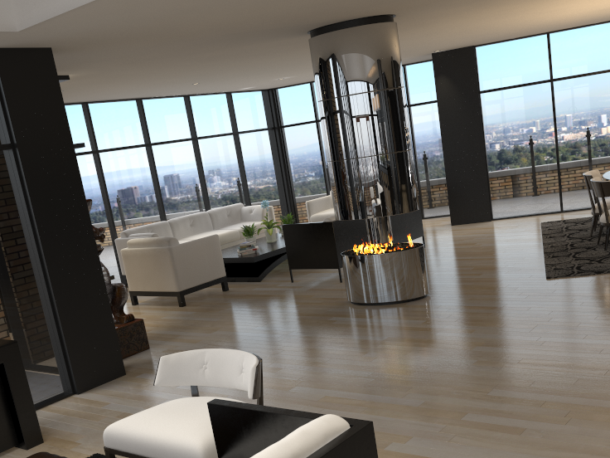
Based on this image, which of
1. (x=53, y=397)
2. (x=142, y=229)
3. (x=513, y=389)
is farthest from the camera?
(x=142, y=229)

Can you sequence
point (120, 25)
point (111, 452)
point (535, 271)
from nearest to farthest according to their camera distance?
point (111, 452)
point (120, 25)
point (535, 271)

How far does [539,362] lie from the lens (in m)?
4.96

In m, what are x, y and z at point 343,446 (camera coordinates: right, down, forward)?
(0.13, 0.72, 2.38)

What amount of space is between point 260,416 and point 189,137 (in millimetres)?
10063

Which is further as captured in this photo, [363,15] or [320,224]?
[320,224]

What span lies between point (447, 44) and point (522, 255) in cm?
361

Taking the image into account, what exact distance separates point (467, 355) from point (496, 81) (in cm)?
729

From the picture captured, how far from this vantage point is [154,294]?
30.3 feet

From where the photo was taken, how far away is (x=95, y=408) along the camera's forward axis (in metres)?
5.54

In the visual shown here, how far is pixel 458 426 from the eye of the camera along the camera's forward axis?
4129 mm

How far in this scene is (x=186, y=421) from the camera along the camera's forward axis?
143 inches

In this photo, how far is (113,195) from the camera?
1123 cm

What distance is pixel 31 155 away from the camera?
583 cm

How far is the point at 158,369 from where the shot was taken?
4.14 m

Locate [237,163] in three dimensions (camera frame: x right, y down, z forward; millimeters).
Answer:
(-1198, -1155, 13287)

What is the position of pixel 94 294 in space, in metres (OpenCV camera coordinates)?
(-1.76, 0.56, 6.16)

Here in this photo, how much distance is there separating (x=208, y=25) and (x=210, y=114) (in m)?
6.78

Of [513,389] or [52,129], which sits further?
[52,129]

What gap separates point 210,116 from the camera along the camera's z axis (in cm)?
1285

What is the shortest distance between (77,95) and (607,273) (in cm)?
692

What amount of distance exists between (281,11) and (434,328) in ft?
9.44

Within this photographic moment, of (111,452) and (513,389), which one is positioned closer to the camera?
(111,452)
